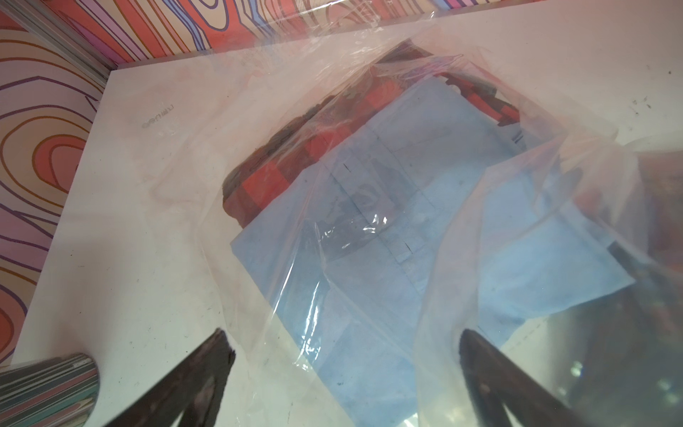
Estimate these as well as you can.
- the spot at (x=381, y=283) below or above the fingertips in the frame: Above.
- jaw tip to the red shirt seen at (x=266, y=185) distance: 0.18 meters.
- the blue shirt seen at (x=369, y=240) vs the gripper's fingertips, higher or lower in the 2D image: Higher.
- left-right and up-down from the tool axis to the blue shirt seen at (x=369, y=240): Right: 0.02 meters, then down: 0.03 meters.
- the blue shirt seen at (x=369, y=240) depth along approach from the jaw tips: 0.12 meters.
